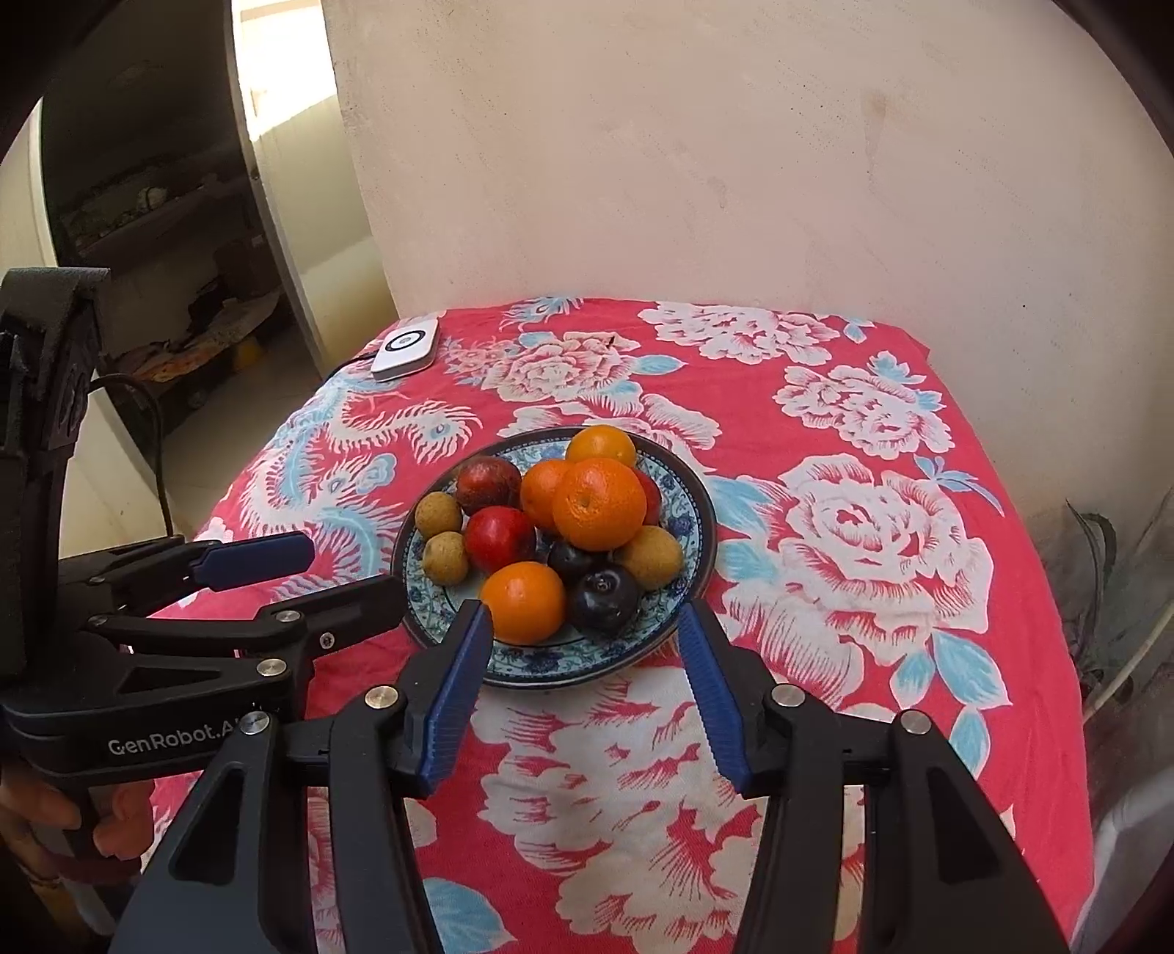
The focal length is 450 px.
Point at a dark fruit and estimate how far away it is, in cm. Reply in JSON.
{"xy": [605, 601], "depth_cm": 15.5}
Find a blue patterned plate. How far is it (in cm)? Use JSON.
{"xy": [572, 657], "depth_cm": 16.3}
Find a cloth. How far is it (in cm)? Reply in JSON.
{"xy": [878, 568], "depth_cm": 17.4}
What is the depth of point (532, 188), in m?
0.354
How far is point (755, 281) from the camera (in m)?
0.370
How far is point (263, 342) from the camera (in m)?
2.283
